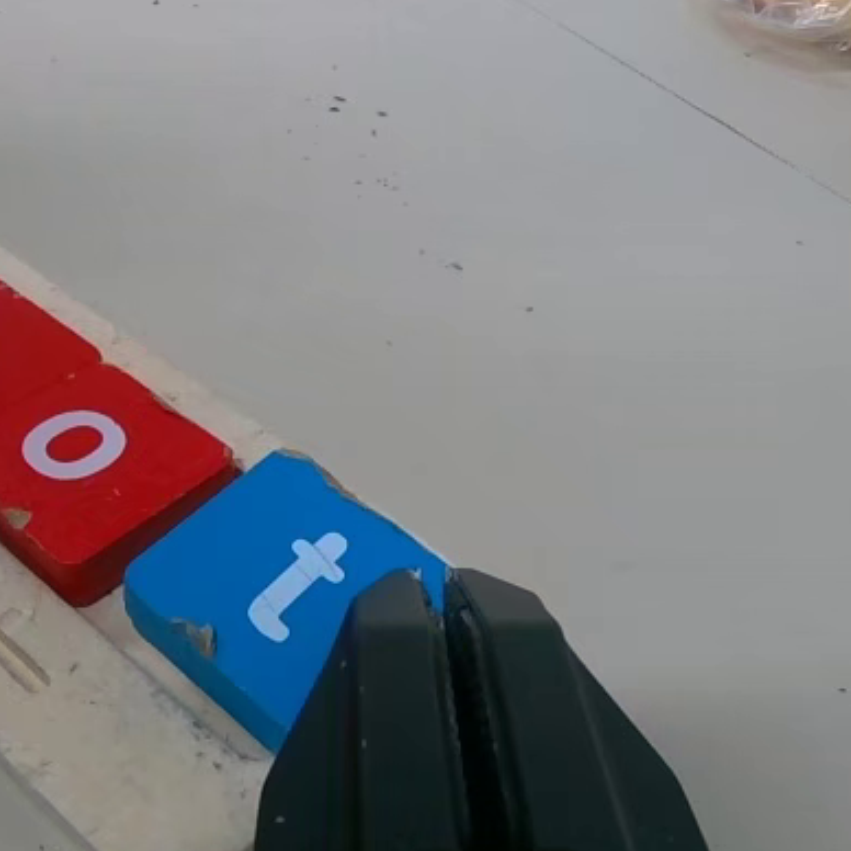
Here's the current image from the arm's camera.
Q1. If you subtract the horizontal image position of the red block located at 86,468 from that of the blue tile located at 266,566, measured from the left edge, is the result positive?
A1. yes

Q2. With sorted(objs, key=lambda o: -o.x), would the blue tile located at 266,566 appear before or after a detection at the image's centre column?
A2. after

